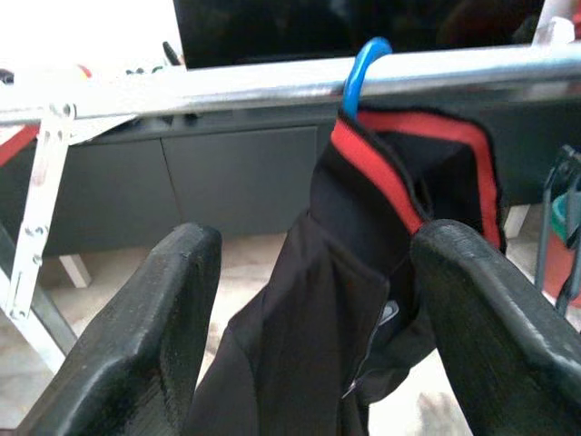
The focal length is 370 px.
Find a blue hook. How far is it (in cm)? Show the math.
Pixel: (378, 47)
Edges: (343, 108), (383, 38)
Apparent size = √((383 − 343)² + (108 − 38)²) = 81 px
Physical size ≈ 4.4 cm
Depth = focal length × physical size / apparent size = 370 × 4.4 / 81 = 20.1 cm
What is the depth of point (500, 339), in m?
0.06
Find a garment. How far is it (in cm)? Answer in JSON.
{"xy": [338, 277], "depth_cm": 21.7}
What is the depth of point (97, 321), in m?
0.06
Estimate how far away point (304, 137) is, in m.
0.90
